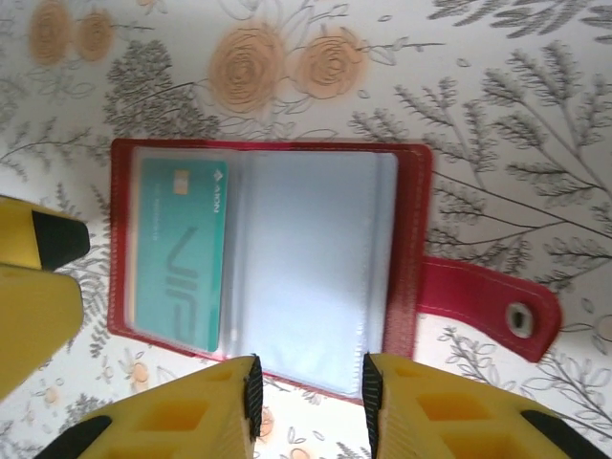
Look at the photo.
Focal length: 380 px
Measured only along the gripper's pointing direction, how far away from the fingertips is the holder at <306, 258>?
6.2 cm
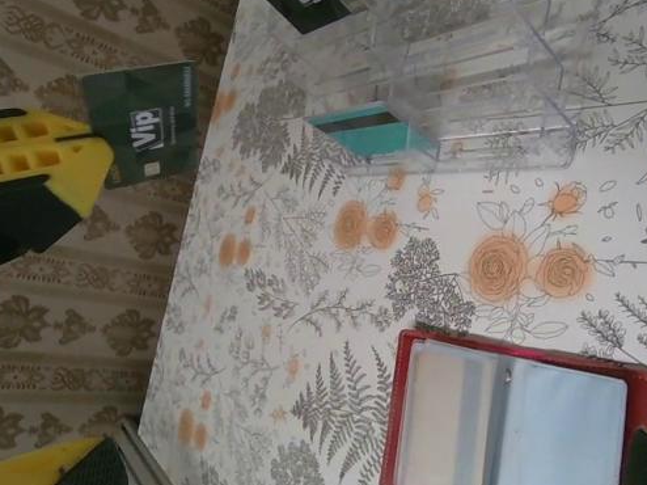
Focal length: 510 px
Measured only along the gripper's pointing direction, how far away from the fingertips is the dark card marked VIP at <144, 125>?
20.2 cm
